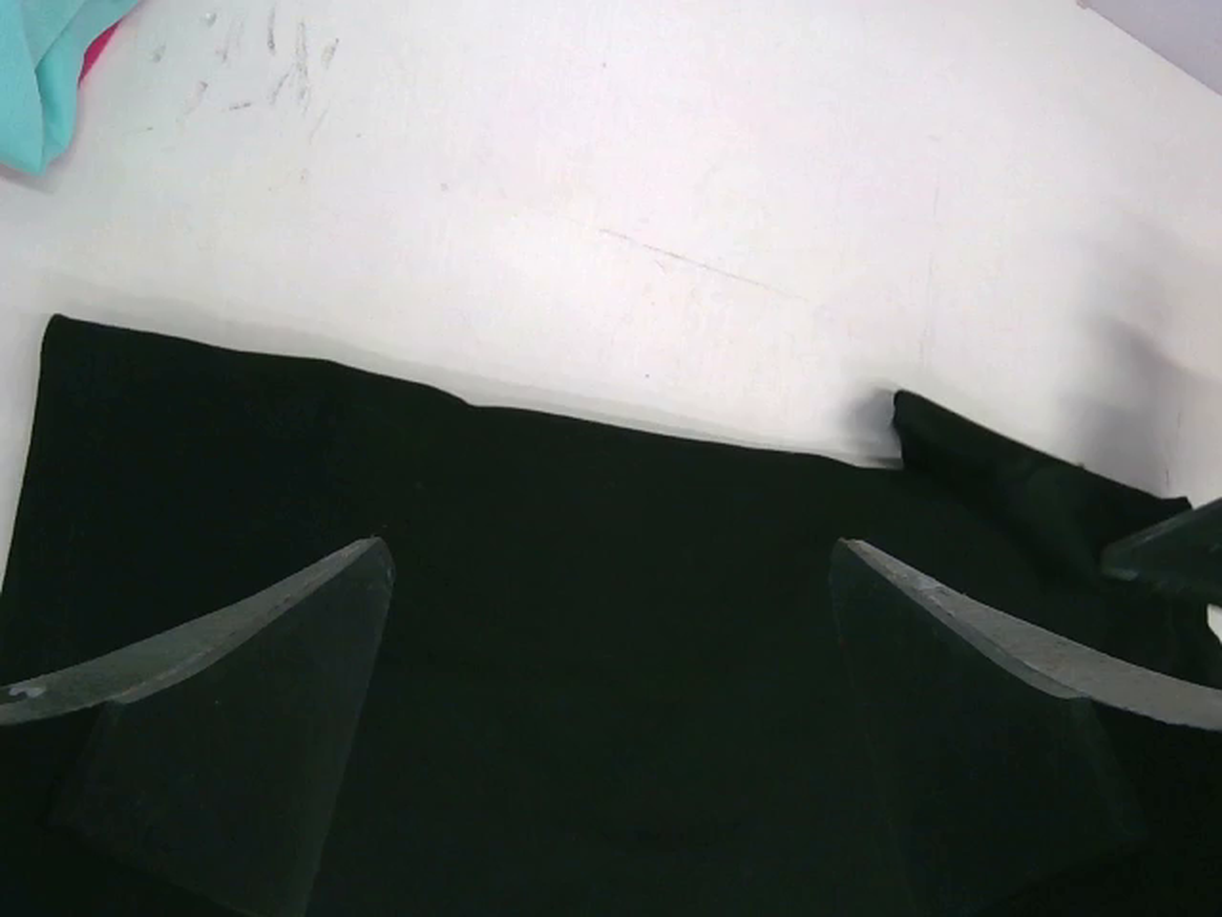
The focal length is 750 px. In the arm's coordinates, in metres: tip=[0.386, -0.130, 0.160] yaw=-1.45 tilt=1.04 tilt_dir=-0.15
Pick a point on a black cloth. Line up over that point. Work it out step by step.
Black cloth: at (608, 725)
Going straight down, the gripper lands at: (453, 550)
Error right in the picture ≈ 0.063 m
Error up in the picture ≈ -0.069 m
Picture right, in the arm's axes = (cos(yaw), sin(yaw)) = (cos(-1.45), sin(-1.45)) = (0.121, -0.993)
Picture up, in the arm's axes = (-sin(yaw), cos(yaw)) = (0.993, 0.121)
Move = error right · picture right + error up · picture up = 0.063 · (0.121, -0.993) + (-0.069) · (0.993, 0.121) = (-0.061, -0.071) m
Goal = tip + move = (0.386, -0.130) + (-0.061, -0.071) = (0.325, -0.201) m
Length of the move = √((-0.061)² + (-0.071)²) = 0.094 m
Already lined up (within 0.02 m)? 0.094 ≥ 0.02, so no
